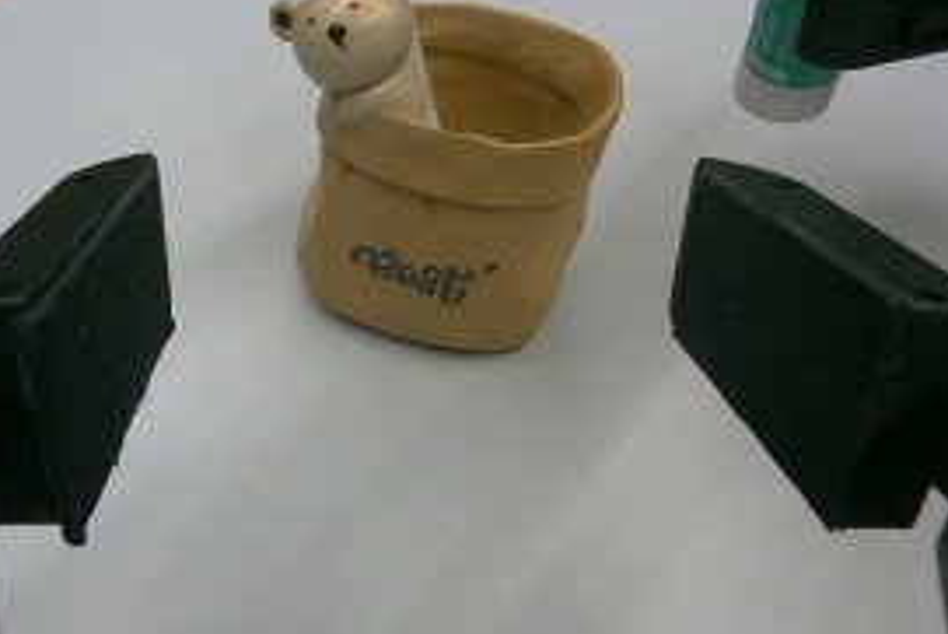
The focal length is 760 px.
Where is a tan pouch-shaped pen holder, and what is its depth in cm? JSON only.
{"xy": [442, 218], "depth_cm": 18.9}
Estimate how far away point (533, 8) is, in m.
0.387
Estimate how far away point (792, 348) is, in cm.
8.7
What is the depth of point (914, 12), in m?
0.164
